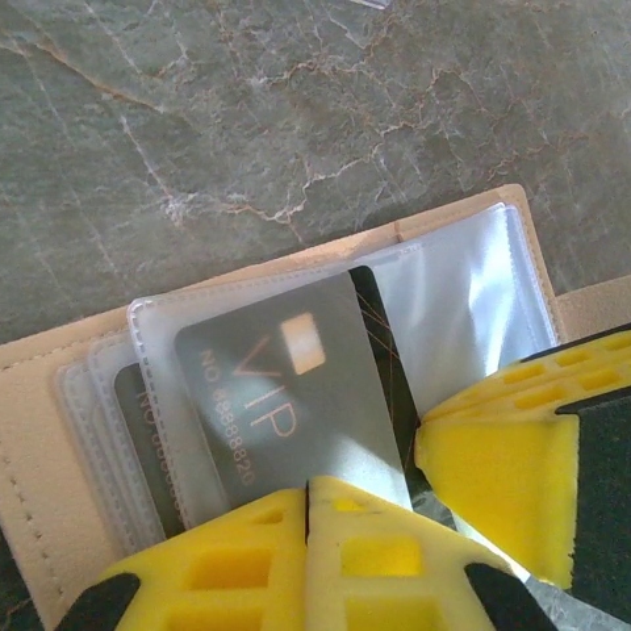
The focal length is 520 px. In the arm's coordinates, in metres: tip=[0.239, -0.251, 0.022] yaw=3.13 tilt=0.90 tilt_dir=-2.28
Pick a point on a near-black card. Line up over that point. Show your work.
Near-black card: pixel (296, 401)
Spot straight below the gripper: (270, 498)
Gap right in the image ≈ 0.000 m
Gap up in the image ≈ 0.019 m
Image right, in the arm's axes = (cos(yaw), sin(yaw)) = (cos(3.13), sin(3.13)) = (-1.000, 0.012)
Image up, in the arm's axes = (-sin(yaw), cos(yaw)) = (-0.012, -1.000)
Move = gap right * image right + gap up * image up = 0.000 * (-1.000, 0.012) + 0.019 * (-0.012, -1.000) = (0.000, -0.019) m
Target = tip + move = (0.239, -0.251) + (0.000, -0.019) = (0.239, -0.270) m
Length of the move = sqrt(0.000^2 + (-0.019)^2) = 0.019 m
Already lined up (within 0.02 m)? 0.019 < 0.02, so yes
